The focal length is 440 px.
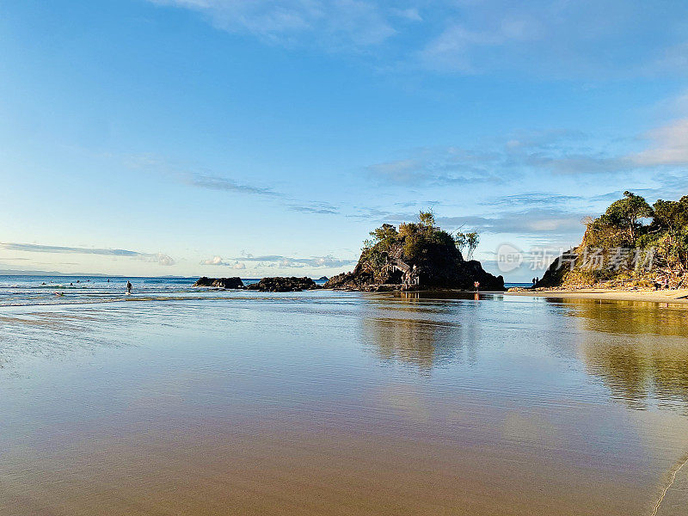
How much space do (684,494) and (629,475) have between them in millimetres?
507

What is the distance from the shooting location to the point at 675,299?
42562 mm

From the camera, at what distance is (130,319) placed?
22.7 m

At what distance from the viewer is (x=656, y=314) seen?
86.9 feet

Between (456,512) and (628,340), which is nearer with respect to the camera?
(456,512)

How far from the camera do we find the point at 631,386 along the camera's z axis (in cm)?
862

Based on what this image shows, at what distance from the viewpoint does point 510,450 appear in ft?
17.6

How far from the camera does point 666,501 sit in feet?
13.3

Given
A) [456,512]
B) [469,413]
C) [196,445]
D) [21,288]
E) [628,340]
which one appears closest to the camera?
[456,512]

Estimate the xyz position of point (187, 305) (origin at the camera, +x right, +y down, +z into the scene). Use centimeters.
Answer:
(-1230, 376, 3481)

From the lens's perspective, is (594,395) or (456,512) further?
(594,395)

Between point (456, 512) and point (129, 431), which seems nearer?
point (456, 512)

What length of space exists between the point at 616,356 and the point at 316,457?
10444 millimetres

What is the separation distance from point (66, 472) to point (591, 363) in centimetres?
1125

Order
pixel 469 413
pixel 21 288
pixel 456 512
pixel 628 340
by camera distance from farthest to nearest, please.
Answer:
1. pixel 21 288
2. pixel 628 340
3. pixel 469 413
4. pixel 456 512

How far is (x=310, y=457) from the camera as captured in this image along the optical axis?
5.14 metres

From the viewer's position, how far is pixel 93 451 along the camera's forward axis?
5.31m

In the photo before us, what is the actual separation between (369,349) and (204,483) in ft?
30.4

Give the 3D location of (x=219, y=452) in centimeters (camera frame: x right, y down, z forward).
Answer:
(-149, 233, 529)

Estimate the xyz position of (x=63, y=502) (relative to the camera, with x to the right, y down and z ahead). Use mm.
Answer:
(-2577, 2246, 4055)

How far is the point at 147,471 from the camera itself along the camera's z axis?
187 inches

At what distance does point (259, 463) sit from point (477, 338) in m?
12.8

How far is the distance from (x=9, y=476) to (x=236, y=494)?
8.12 feet
